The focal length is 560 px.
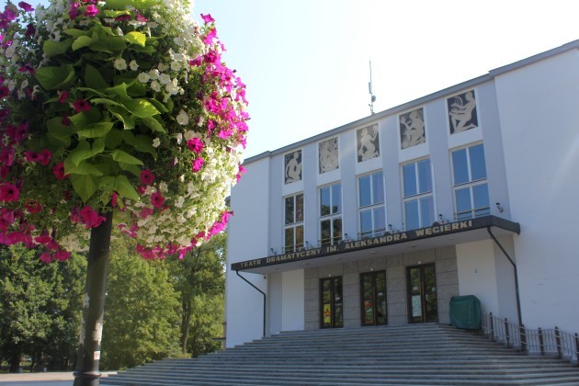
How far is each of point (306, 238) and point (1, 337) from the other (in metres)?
23.8

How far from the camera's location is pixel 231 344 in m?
26.4

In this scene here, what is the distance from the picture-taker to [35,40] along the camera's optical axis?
10.7 feet

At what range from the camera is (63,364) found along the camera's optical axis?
4200cm

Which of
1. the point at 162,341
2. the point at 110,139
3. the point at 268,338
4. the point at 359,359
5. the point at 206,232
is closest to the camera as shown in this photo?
the point at 110,139

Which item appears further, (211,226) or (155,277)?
(155,277)

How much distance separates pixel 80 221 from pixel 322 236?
2074 cm

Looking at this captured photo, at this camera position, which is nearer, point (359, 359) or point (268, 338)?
point (359, 359)

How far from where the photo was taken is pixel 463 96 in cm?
2055

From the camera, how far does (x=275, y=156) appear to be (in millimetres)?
27484

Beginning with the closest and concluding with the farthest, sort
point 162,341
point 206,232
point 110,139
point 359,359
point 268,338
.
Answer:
point 110,139, point 206,232, point 359,359, point 268,338, point 162,341

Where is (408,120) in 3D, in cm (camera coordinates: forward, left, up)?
(2198, -468, 283)

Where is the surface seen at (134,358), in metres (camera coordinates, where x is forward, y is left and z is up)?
(37.22, 10.30, -11.04)

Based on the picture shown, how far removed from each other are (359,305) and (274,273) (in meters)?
5.14

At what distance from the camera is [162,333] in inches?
1478

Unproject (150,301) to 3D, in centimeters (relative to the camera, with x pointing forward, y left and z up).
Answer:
(3756, 935, -731)

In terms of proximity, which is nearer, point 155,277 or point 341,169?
point 341,169

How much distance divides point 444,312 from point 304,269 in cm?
696

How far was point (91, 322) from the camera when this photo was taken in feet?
10.4

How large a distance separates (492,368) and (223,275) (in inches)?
1443

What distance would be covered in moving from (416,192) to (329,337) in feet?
20.6

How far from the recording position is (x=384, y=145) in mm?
22469

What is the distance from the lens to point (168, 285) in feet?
128
